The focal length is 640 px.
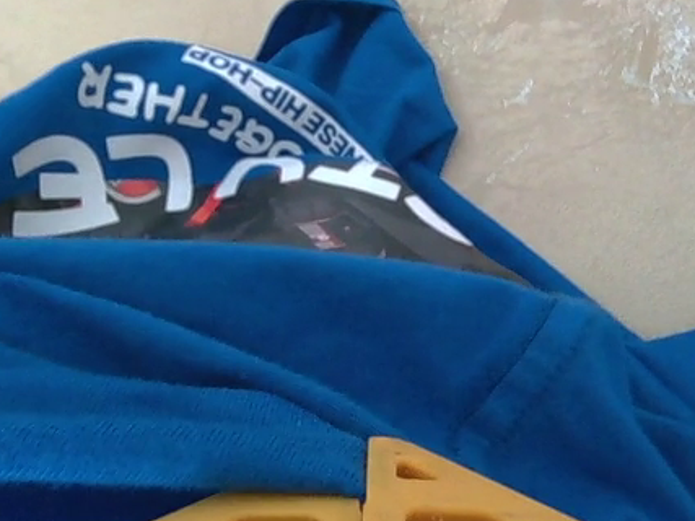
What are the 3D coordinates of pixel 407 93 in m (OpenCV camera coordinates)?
(0.023, -0.063, 0.239)

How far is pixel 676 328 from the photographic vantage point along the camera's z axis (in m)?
0.197

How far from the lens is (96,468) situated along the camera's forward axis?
0.075 metres

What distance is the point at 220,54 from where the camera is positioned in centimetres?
21.5

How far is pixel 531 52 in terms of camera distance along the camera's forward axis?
9.43 inches

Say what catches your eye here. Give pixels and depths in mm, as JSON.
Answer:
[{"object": "printed graphic", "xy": [170, 163], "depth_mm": 212}]

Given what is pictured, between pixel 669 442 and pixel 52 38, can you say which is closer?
pixel 669 442

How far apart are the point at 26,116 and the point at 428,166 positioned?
0.448 ft

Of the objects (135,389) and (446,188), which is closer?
(135,389)

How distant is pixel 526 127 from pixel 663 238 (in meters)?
0.063

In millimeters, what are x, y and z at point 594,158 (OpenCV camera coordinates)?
(86, -35, 220)

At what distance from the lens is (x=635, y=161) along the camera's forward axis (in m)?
0.213

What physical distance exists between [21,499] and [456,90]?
8.46 inches

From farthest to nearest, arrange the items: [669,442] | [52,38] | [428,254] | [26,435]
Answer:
[52,38], [428,254], [669,442], [26,435]

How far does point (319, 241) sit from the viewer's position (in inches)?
7.72

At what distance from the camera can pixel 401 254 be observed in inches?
7.59

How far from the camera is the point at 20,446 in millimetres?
74
